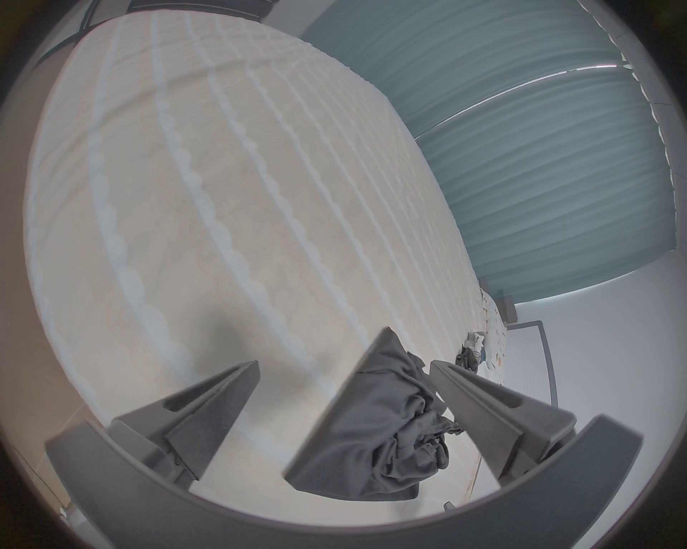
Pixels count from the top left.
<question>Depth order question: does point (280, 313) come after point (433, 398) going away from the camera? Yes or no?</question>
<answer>no</answer>
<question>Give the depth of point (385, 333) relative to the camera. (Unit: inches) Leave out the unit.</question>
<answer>9.8</answer>
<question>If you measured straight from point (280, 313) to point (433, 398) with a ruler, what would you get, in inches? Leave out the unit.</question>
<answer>10.6</answer>
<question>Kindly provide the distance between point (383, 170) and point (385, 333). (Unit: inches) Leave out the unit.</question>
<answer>14.4</answer>
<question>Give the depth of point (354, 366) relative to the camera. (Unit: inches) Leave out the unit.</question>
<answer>7.9</answer>
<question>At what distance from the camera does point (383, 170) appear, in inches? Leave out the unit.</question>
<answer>15.8</answer>
